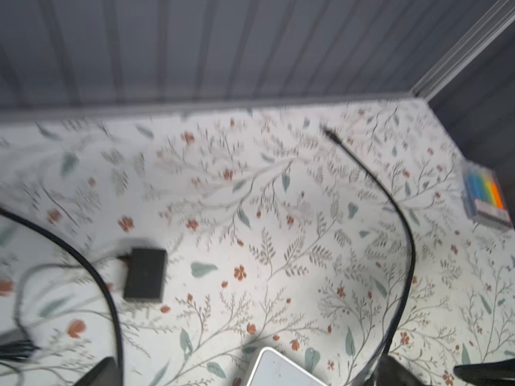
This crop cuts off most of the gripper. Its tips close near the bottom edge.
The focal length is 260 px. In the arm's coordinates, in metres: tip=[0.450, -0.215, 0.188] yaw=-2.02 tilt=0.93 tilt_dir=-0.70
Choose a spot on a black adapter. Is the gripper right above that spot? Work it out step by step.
Black adapter: at (147, 260)
Spot straight below the gripper: (183, 358)
Error right in the picture ≈ -0.046 m
Error up in the picture ≈ 0.084 m
Picture right, in the arm's axes = (cos(yaw), sin(yaw)) = (cos(-2.02), sin(-2.02)) = (-0.434, -0.901)
Picture up, in the arm's axes = (-sin(yaw), cos(yaw)) = (0.901, -0.434)
Move = error right × picture right + error up × picture up = -0.046 × (-0.434, -0.901) + 0.084 × (0.901, -0.434) = (0.096, 0.005) m
New position = tip + move = (0.450, -0.215) + (0.096, 0.005) = (0.546, -0.210) m
Length of the move = √(0.096² + 0.005²) = 0.096 m
Lined up (within 0.02 m)? 0.096 ≥ 0.02, so no
